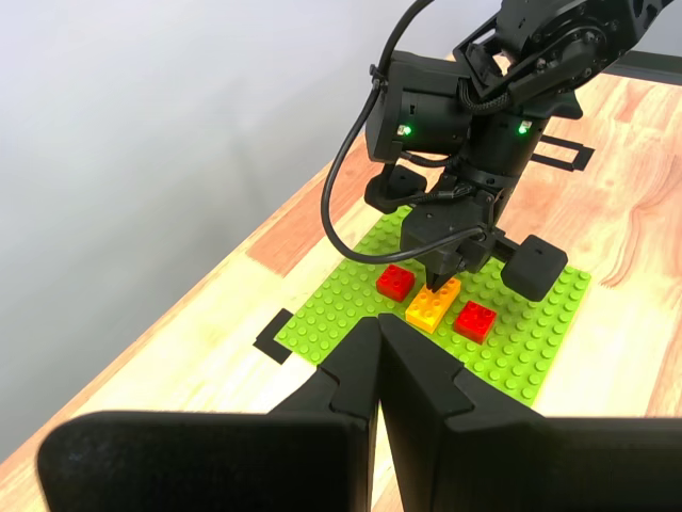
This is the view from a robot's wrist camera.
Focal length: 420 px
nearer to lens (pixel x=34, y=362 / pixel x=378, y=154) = Pixel x=378, y=154
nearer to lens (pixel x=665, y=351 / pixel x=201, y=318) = Pixel x=665, y=351
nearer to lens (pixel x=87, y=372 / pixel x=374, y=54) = Pixel x=87, y=372
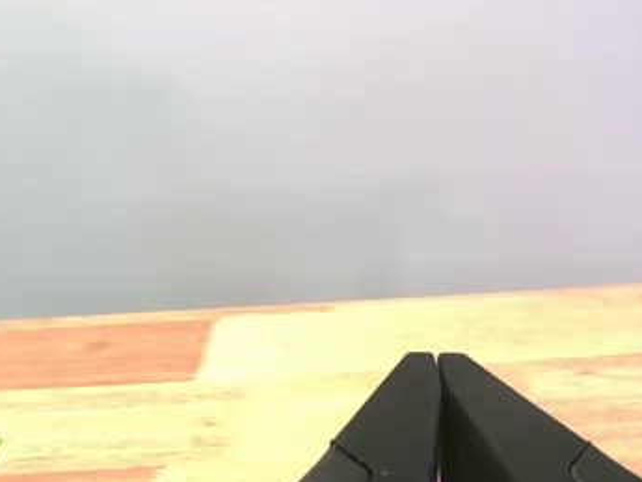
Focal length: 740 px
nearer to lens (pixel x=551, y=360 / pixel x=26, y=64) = Pixel x=551, y=360
